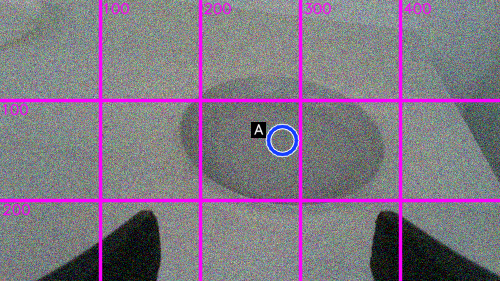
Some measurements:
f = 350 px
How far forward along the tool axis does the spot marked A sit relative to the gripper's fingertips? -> 21.2 cm
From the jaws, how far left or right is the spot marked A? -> 2.5 cm right
